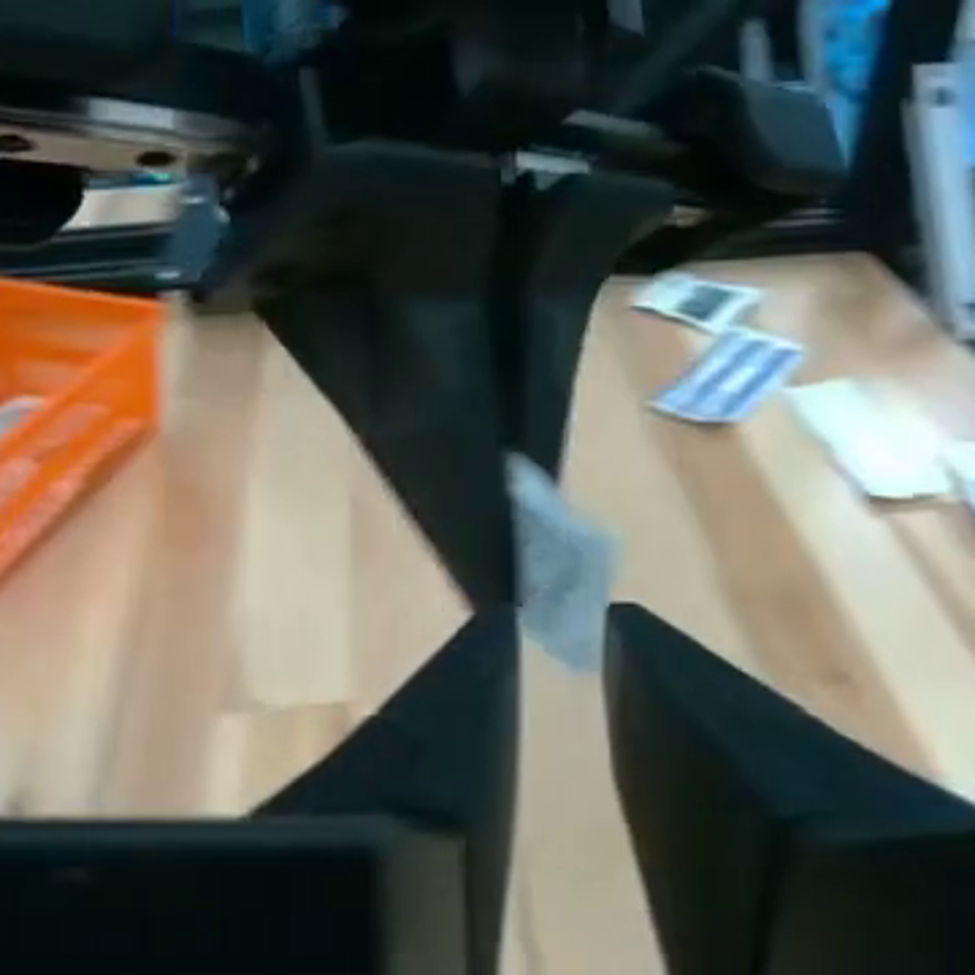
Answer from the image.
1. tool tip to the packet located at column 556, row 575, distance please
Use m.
around 0.048 meters
